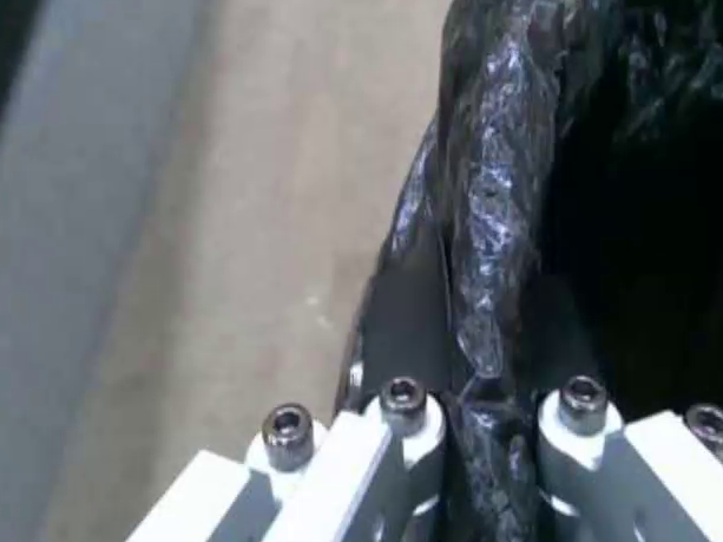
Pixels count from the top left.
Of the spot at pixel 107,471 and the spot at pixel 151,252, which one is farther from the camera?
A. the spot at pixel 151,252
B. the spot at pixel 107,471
A
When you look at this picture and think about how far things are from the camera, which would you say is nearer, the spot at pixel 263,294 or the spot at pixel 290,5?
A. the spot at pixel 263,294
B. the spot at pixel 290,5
A
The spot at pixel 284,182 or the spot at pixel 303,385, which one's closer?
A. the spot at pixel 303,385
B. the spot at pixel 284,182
A
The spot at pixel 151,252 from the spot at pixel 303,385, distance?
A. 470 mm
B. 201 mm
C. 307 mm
B
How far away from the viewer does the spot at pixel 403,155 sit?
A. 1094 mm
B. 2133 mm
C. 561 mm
C
